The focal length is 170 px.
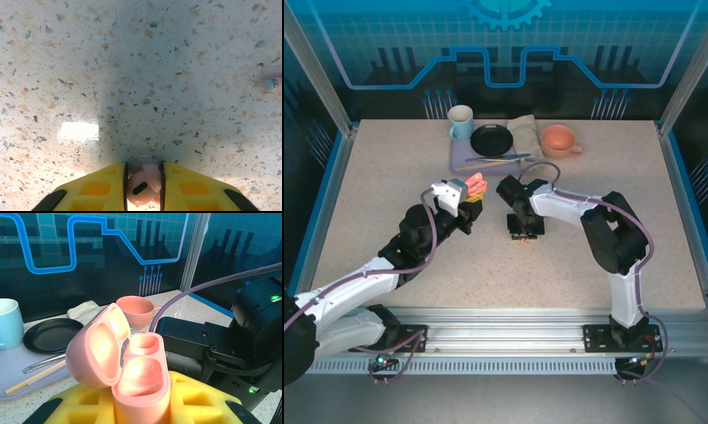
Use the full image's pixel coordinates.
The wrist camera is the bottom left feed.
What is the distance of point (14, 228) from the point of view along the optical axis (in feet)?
1.32

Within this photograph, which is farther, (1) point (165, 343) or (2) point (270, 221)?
(2) point (270, 221)

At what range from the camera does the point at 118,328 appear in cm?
9.1

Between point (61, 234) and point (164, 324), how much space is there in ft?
1.48

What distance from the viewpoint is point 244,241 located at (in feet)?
2.08

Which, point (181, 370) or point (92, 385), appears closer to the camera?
point (92, 385)

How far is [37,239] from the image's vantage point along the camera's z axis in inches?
17.29

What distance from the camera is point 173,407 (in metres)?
0.06

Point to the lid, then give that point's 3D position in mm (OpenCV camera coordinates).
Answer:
[94,349], at (-18, 12, 65)

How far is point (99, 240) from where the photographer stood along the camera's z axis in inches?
21.06

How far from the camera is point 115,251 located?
0.58 meters

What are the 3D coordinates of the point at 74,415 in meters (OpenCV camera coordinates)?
(-0.024, 0.035, 0.060)

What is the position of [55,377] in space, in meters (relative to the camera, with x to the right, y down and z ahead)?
(-0.182, 0.126, 0.361)

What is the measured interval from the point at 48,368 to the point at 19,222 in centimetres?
35.0

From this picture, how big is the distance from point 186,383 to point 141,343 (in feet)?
0.11

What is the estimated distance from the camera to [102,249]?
1.817 feet

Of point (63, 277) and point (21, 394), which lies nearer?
point (21, 394)

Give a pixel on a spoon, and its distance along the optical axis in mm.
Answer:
[44,362], 380 mm

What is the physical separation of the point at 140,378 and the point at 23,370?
1.293 ft
